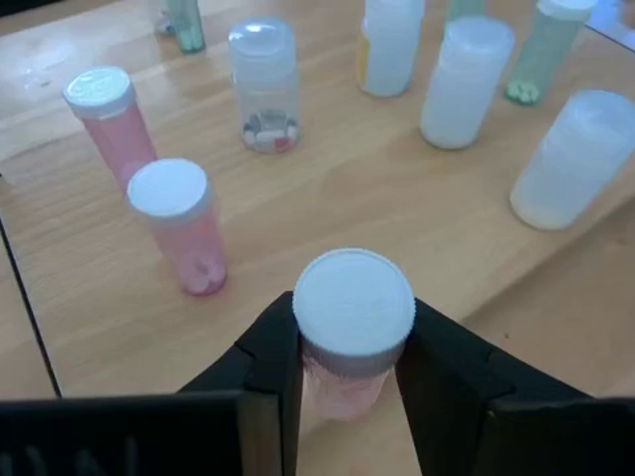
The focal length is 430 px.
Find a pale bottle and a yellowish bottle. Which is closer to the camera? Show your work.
Pale bottle: at (578, 158), depth ≈ 18.2 cm
Yellowish bottle: at (390, 48), depth ≈ 24.5 cm
Depths: 18.2 < 24.5
Answer: pale bottle
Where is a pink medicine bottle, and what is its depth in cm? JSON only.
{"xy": [349, 336], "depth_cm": 8.8}
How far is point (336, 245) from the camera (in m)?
0.207
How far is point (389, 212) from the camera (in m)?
0.219
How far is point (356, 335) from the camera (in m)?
0.088
